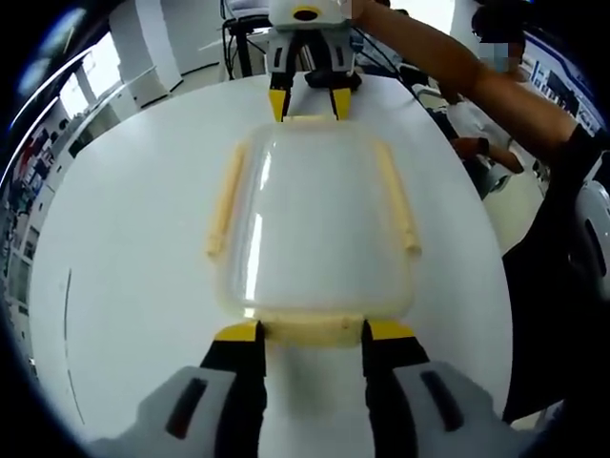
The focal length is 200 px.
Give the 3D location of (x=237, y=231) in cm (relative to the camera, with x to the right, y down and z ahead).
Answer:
(-5.7, 0.3, 15.3)

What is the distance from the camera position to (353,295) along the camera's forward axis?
0.129m

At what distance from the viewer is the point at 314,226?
15.4cm

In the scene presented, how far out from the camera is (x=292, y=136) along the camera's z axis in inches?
8.21

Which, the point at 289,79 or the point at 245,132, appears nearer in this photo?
the point at 289,79

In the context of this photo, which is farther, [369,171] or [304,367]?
[369,171]

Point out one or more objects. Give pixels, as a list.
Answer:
- clear storage box (319,224)
- white round table (124,239)

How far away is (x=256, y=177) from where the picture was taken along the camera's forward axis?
7.08 inches

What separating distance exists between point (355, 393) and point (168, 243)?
194 millimetres

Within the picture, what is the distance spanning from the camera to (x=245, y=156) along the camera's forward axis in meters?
0.192

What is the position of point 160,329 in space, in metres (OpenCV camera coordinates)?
(-0.123, 0.083, 0.115)

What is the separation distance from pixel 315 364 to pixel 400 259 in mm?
97

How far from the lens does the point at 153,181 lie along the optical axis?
19.2 cm

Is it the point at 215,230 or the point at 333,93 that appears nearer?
the point at 215,230

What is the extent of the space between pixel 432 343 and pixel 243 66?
2.611ft

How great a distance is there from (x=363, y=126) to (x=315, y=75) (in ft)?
0.506

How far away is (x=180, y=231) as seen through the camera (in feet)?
0.517

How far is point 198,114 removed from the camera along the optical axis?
264 mm
